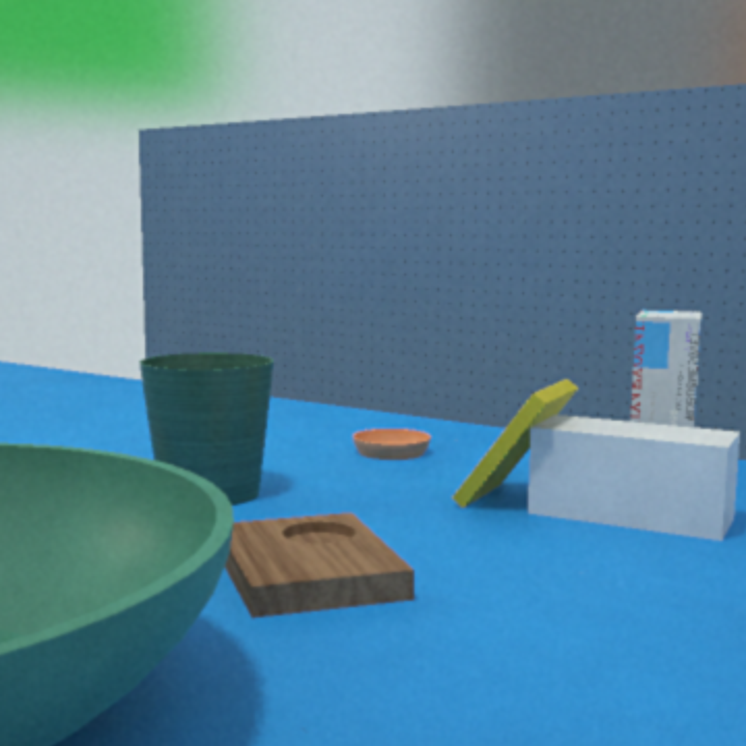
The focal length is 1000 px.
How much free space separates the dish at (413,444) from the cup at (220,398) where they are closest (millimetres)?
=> Approximately 93 millimeters
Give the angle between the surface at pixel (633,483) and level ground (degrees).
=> Approximately 90°
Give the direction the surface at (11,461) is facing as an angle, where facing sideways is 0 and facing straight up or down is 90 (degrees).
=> Approximately 10°
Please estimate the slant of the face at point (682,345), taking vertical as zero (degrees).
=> Approximately 0°
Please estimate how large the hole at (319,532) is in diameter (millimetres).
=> Approximately 32 millimeters
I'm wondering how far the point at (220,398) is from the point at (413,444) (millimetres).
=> Approximately 163 millimeters
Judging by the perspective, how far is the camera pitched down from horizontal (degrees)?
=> Approximately 8°
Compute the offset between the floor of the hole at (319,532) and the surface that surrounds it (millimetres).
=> Approximately 5 millimeters
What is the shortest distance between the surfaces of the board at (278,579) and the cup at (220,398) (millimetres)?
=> Approximately 68 millimeters
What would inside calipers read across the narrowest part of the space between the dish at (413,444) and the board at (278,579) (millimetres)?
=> Approximately 159 millimeters
